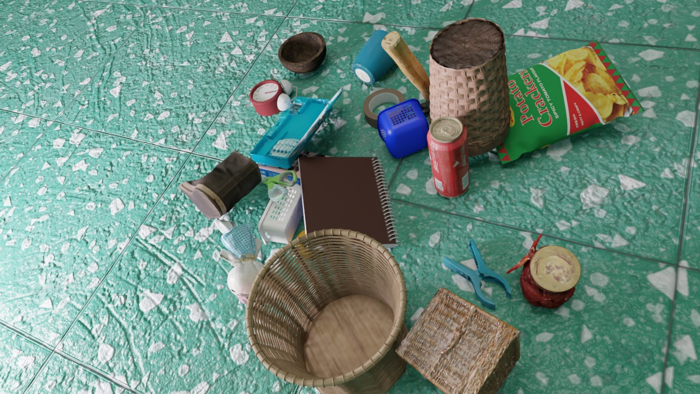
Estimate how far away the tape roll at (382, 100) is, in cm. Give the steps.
Edges: (367, 122), (399, 91)
Real size: about 9.8 cm
Size in the image = sqrt((399 - 367)^2 + (122 - 91)^2) = 45 px
Focal length: about 500 px
Distance = focal length * real size / size in the image = 500 * 9.8 / 45 = 108.9 cm
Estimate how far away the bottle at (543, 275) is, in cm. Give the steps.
Edges: (570, 251), (527, 300)
Real size: about 10.1 cm
Size in the image = sqrt((570 - 527)^2 + (300 - 251)^2) = 65 px
Distance = focal length * real size / size in the image = 500 * 10.1 / 65 = 77.7 cm
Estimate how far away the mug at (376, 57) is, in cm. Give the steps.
Edges: (388, 32), (356, 74)
Real size: about 12.2 cm
Size in the image = sqrt((388 - 356)^2 + (74 - 32)^2) = 53 px
Distance = focal length * real size / size in the image = 500 * 12.2 / 53 = 115.1 cm
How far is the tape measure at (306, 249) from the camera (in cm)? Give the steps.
Edges: (298, 233), (311, 258)
Real size: about 5.4 cm
Size in the image = sqrt((311 - 298)^2 + (258 - 233)^2) = 28 px
Distance = focal length * real size / size in the image = 500 * 5.4 / 28 = 96.4 cm
